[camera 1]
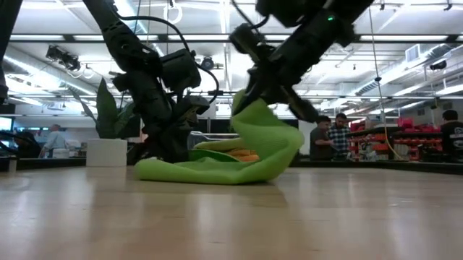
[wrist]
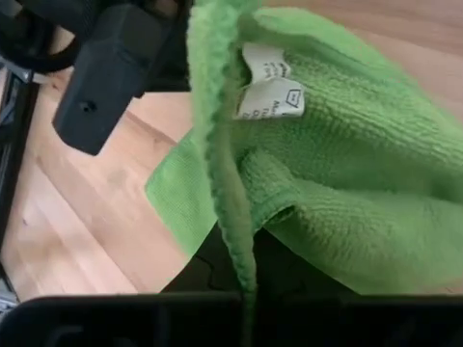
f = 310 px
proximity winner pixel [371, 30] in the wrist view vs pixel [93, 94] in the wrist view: Pixel [93, 94] in the wrist view.
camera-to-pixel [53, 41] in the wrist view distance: 38.6 cm.
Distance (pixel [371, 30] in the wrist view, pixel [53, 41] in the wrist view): 38.3 cm.
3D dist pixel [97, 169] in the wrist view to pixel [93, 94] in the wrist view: 21.2 cm.
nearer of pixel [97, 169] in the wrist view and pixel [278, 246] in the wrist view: Pixel [278, 246] in the wrist view.
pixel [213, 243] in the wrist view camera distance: 8.2 cm.
